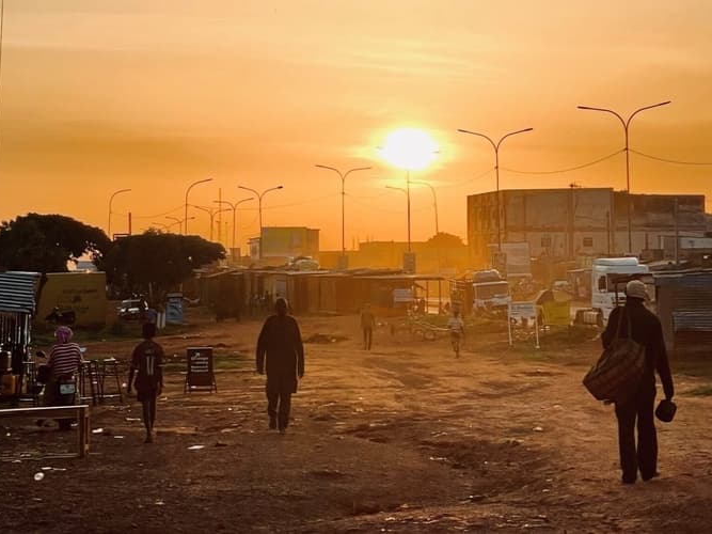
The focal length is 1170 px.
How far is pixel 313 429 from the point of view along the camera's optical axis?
711 inches

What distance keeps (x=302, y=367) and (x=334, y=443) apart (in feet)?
5.16

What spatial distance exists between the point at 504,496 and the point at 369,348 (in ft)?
98.3

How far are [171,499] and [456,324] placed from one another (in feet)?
86.6

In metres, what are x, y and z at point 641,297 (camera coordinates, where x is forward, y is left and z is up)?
(11.34, -2.76, -0.29)

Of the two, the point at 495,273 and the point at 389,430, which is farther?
the point at 495,273

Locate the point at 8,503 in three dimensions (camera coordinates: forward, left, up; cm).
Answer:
(1130, 335, -228)

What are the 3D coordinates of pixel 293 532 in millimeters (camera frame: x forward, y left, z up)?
(10157, 546, -2298)

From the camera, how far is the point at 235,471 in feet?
43.3

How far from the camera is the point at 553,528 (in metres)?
9.79

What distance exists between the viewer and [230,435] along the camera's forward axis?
17.0 metres

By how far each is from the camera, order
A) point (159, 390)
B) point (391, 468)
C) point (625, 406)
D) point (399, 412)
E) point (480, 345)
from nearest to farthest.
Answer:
point (625, 406), point (391, 468), point (159, 390), point (399, 412), point (480, 345)

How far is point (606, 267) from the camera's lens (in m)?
45.4

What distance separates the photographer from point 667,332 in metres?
35.8

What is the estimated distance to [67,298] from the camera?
204 ft

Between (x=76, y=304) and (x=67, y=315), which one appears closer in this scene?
(x=67, y=315)

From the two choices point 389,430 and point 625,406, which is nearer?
point 625,406

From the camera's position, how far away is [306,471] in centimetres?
1322

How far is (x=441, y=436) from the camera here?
677 inches

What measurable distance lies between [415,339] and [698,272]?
15485 mm

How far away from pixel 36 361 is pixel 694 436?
62.4 ft

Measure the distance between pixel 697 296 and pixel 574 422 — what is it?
757 inches

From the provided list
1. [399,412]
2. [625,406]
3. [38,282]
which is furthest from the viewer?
[38,282]
